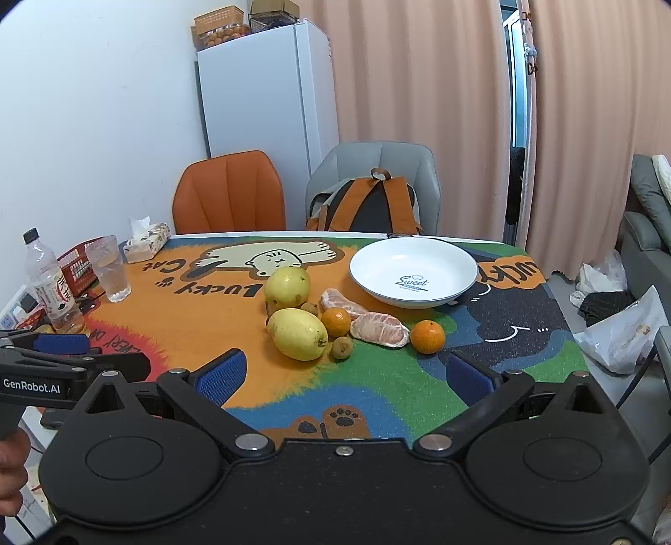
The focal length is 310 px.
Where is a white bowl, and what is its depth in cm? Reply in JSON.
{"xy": [404, 271], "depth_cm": 53.6}
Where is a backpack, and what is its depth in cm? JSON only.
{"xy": [362, 205], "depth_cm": 93.2}
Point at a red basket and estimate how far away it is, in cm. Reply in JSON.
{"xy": [75, 266], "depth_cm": 56.1}
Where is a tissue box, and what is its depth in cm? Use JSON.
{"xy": [143, 248], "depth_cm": 67.6}
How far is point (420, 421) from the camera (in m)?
0.288
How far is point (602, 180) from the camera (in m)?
1.322
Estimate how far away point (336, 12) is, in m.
1.232
